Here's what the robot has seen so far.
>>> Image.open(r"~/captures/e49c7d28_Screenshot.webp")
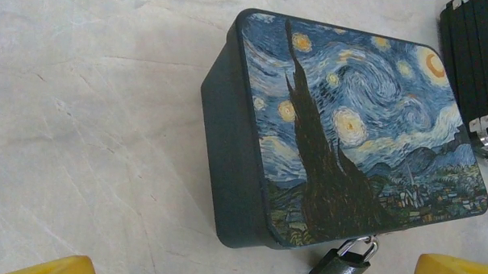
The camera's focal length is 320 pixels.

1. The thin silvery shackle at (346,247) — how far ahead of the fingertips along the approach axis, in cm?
roughly 8.6cm
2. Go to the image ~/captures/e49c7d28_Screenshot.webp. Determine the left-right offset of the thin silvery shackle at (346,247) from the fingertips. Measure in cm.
right: 6.0cm
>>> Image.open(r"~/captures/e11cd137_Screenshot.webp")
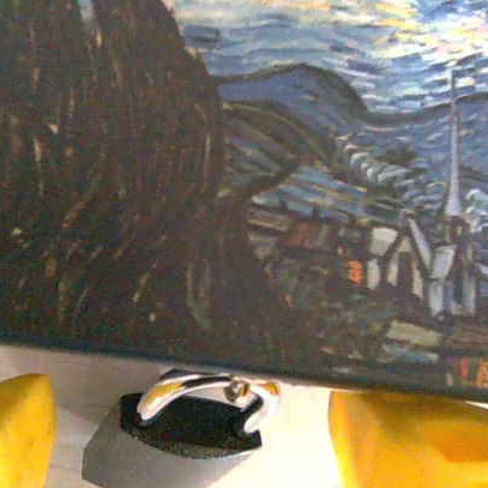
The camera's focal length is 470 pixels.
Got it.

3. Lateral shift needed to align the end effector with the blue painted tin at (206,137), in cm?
right: 0.2cm
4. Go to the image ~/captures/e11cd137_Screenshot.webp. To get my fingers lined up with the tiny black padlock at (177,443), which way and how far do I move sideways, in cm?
left: 0.3cm
